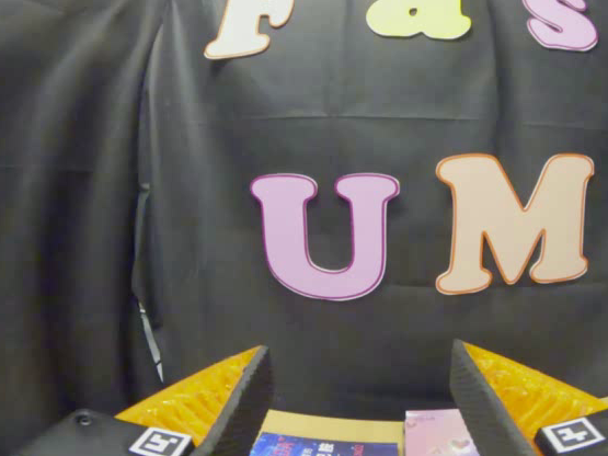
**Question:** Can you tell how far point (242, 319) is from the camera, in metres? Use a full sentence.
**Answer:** From the lens, point (242, 319) is about 0.813 metres away.

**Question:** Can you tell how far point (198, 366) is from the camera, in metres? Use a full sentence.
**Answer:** From the lens, point (198, 366) is about 0.840 metres away.

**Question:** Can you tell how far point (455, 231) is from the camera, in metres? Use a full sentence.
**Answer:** From the lens, point (455, 231) is about 0.675 metres away.

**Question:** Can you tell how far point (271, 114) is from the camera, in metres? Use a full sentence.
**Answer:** From the lens, point (271, 114) is about 0.766 metres away.

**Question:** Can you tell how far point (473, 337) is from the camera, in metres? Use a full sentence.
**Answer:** From the lens, point (473, 337) is about 0.674 metres away.

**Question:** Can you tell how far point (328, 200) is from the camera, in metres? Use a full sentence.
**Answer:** From the lens, point (328, 200) is about 0.743 metres away.

